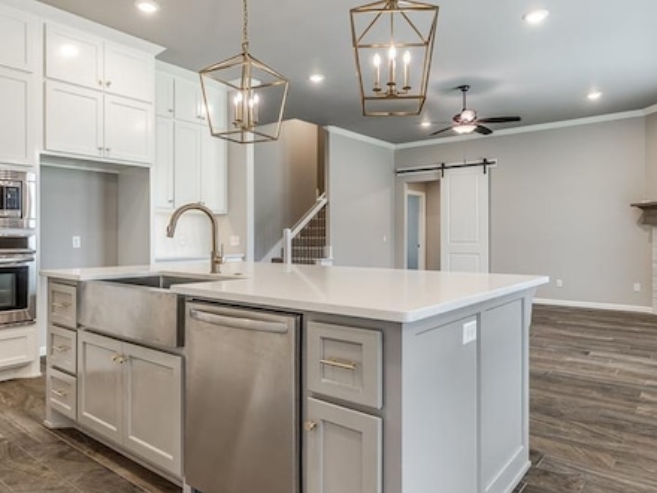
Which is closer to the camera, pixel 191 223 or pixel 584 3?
pixel 584 3

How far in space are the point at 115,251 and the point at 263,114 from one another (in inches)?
130

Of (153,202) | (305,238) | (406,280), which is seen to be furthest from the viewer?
(305,238)

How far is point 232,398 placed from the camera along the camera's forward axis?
1687mm

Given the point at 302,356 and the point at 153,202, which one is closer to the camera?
the point at 302,356

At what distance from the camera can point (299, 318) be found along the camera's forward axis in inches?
59.3

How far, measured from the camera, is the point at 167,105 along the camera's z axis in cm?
471

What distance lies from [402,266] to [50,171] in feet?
20.5

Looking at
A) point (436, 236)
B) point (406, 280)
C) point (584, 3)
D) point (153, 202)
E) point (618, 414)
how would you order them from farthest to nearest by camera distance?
point (436, 236) > point (153, 202) > point (584, 3) > point (618, 414) > point (406, 280)

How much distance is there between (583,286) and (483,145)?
2783 mm

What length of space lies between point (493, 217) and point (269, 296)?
7288mm

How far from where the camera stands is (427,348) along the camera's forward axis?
1435mm

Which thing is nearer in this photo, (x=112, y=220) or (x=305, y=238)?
(x=112, y=220)

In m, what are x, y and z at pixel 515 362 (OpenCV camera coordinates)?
(0.83, 0.51, 2.13)

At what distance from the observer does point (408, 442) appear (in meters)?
1.34

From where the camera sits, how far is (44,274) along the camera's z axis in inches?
105

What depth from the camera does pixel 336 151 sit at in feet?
25.4

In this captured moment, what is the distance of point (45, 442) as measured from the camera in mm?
2488

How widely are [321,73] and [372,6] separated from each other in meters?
3.21

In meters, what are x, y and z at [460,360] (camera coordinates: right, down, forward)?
(0.45, 0.39, 1.64)

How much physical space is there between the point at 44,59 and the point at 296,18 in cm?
203

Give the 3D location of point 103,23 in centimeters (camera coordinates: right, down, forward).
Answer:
(-188, -187, 384)

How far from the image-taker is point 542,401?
10.7 feet
